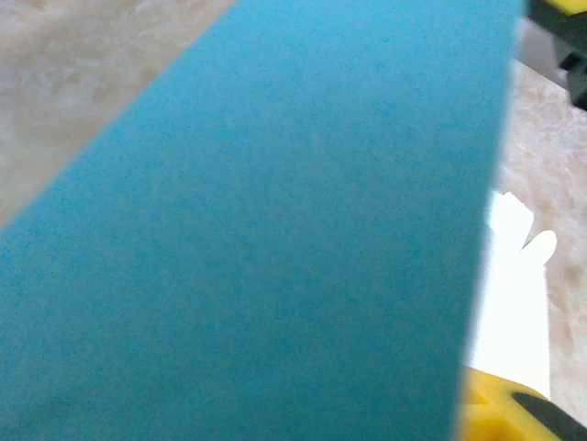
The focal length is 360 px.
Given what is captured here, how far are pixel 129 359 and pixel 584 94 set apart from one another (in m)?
0.18

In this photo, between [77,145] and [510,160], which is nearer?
[77,145]

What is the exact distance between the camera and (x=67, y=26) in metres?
0.25

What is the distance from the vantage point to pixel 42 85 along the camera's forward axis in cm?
21.8

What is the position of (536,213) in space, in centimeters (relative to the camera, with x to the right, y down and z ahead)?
(23.0, -0.9, 33.0)

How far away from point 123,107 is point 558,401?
340 millimetres

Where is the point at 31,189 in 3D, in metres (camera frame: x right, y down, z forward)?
(-0.133, -0.018, 0.186)

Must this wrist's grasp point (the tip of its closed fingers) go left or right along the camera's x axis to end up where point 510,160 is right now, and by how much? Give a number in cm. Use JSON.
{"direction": "right", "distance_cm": 22.4}

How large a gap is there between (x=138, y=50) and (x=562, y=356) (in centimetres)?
37.5

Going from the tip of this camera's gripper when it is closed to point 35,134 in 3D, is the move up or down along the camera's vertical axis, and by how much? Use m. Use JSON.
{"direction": "up", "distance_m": 0.084}

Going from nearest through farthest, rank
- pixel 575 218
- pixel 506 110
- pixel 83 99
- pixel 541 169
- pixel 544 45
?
1. pixel 83 99
2. pixel 575 218
3. pixel 541 169
4. pixel 506 110
5. pixel 544 45

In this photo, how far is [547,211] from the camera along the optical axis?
337 millimetres

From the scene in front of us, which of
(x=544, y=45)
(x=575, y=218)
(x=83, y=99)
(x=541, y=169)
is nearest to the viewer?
(x=83, y=99)

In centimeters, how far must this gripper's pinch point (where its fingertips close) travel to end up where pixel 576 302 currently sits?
30.4

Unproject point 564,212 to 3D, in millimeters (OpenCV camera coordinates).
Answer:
(270, -11, 347)

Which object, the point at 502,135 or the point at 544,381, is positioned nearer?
the point at 544,381

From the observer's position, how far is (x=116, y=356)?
0.11 meters

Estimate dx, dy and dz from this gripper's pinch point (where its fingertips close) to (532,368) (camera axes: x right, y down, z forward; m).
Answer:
(0.166, 0.064, 0.149)

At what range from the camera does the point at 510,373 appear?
235 millimetres

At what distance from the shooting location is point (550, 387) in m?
0.24

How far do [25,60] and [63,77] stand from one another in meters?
0.02

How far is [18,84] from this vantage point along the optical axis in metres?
0.21

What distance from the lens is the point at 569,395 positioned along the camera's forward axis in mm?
238

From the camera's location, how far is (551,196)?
13.93 inches

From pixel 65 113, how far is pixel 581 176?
0.49 m

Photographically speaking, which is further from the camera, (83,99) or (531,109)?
(531,109)

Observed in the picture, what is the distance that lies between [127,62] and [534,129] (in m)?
0.43
